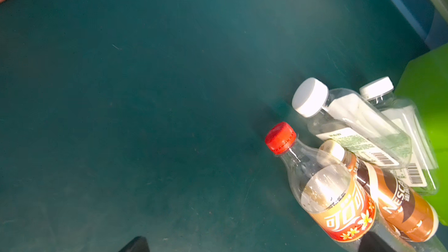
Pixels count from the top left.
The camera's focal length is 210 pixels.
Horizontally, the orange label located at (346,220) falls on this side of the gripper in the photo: right
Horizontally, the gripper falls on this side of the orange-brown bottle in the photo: left
